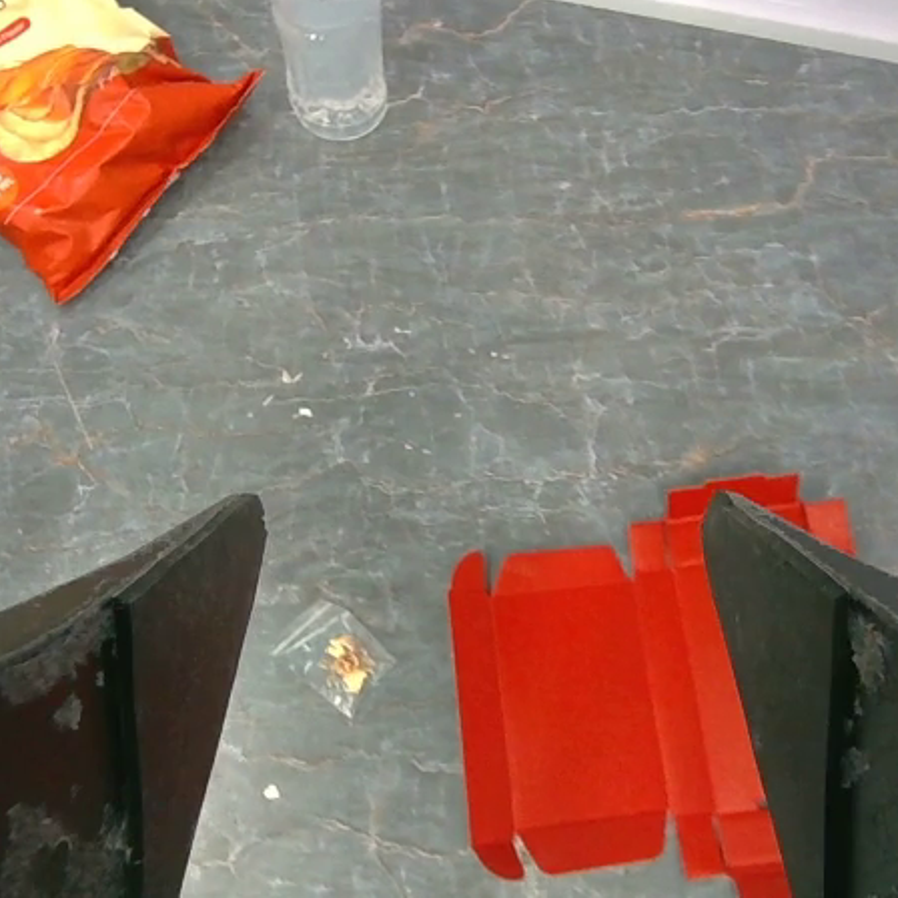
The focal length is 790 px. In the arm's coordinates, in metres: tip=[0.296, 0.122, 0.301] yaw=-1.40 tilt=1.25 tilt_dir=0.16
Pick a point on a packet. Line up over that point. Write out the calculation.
Packet: pixel (47, 107)
Spot straight below the gripper: (468, 647)
Offset right in the picture ≈ -0.244 m
Offset up in the picture ≈ 0.298 m
Picture right, in the arm's axes = (cos(yaw), sin(yaw)) = (cos(-1.40), sin(-1.40)) = (0.170, -0.985)
Picture up, in the arm's axes = (-sin(yaw), cos(yaw)) = (0.985, 0.170)
Move = offset right × picture right + offset up × picture up = -0.244 × (0.170, -0.985) + 0.298 × (0.985, 0.170) = (0.252, 0.291) m
Goal = tip + move = (0.296, 0.122) + (0.252, 0.291) = (0.548, 0.413) m
Distance to move = √(0.252² + 0.291²) = 0.385 m
Already lined up (within 0.02 m)? 0.385 ≥ 0.02, so no
